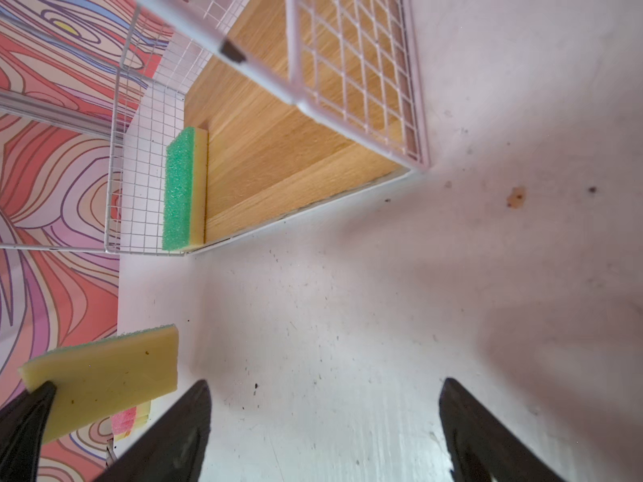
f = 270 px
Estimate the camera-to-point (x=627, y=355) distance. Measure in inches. 3.2
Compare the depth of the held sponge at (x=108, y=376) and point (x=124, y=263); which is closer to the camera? held sponge at (x=108, y=376)
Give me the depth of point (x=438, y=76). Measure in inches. 5.0
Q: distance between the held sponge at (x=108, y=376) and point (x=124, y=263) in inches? 17.4
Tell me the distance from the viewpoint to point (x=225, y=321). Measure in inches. 10.6
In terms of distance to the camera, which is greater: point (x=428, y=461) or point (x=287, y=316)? point (x=287, y=316)
